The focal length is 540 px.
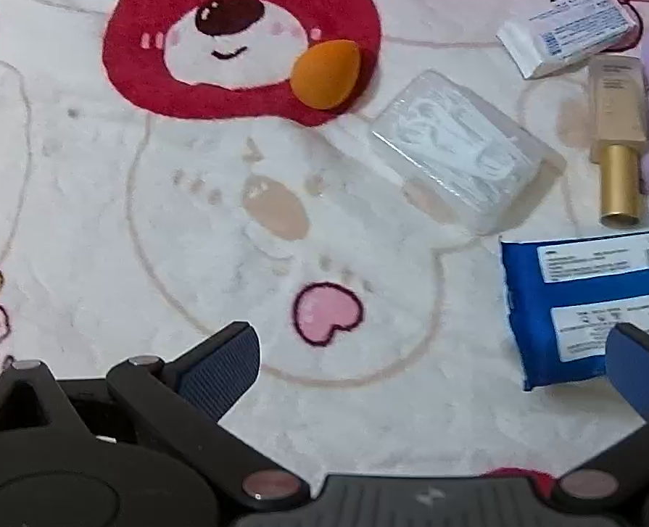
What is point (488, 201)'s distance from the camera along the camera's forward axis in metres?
0.280

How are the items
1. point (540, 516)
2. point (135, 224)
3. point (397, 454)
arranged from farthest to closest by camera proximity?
point (135, 224)
point (397, 454)
point (540, 516)

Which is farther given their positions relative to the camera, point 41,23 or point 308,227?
point 41,23

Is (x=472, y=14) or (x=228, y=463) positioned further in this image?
(x=472, y=14)

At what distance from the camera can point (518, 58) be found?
0.323 meters

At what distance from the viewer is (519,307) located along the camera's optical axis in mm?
265

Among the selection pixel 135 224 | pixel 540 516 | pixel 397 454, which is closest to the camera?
pixel 540 516

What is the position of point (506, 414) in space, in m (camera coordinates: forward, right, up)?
(0.276, 0.096, -0.084)

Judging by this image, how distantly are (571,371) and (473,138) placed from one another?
0.140 meters

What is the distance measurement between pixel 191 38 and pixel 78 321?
218mm

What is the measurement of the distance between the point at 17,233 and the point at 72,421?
345 millimetres

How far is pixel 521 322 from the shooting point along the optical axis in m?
0.262

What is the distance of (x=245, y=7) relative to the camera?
1.227 feet

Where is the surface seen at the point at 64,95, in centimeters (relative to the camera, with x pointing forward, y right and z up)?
(38.6, -21.4, 12.6)

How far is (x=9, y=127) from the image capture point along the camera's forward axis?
38.9cm

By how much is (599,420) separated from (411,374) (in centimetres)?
10.8

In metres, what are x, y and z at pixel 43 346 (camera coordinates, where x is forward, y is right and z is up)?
(0.336, -0.196, -0.060)

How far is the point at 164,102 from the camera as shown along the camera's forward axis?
1.197 feet

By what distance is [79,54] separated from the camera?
39.3 centimetres

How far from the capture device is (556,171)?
304 millimetres

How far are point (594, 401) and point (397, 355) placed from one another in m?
0.113

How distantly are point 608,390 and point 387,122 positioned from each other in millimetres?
200

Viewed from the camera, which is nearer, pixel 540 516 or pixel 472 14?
pixel 540 516
